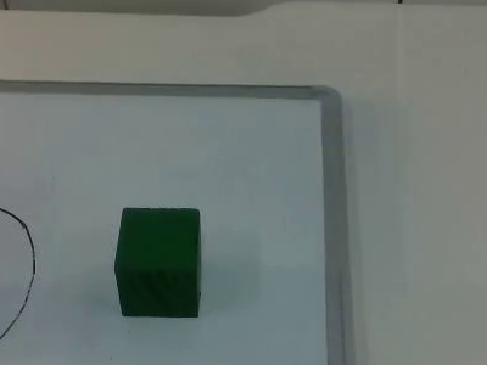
how wide is the green cube, more than 10 centimeters?
a) Yes
b) No
=> b
Please tell me the depth of the green cube as seen from the camera.
a) 78.9 centimeters
b) 44.6 centimeters
=> b
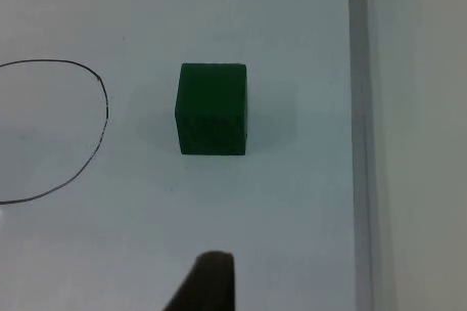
Please tell me the depth of the circle as seen from the camera.
a) 50.0 centimeters
b) 79.3 centimeters
=> a
